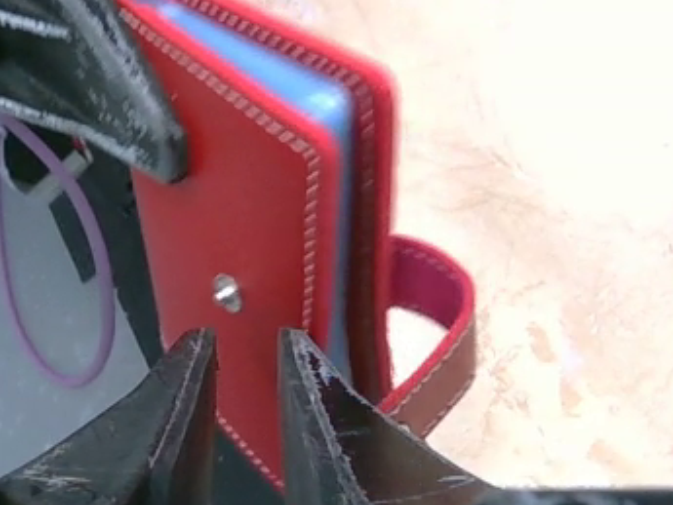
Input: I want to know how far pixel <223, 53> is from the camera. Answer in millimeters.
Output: 135 mm.
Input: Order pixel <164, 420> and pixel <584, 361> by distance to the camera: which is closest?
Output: Pixel <164, 420>.
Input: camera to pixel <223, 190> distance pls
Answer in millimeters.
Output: 144 mm.
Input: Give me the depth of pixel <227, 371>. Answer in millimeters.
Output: 179 mm.
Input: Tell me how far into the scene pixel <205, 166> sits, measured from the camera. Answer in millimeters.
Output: 145 mm.
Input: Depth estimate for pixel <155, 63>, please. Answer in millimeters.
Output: 144 mm.
